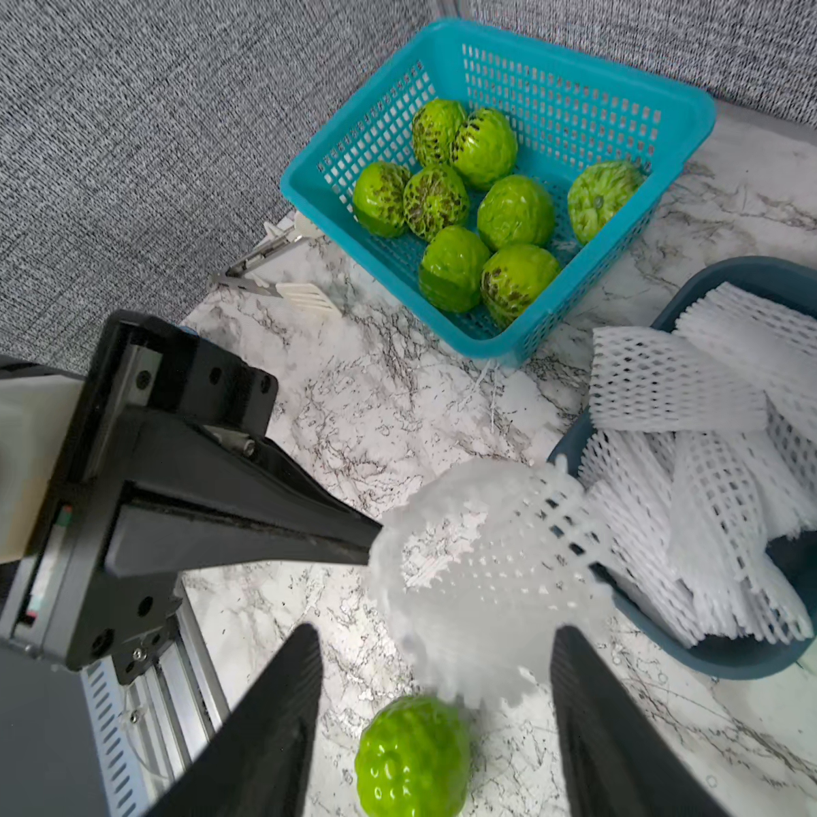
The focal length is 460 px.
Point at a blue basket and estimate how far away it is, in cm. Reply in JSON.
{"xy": [587, 109], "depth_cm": 42.6}
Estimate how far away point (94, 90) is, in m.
0.53
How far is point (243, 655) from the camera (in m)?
0.42
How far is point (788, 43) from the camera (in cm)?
39.7
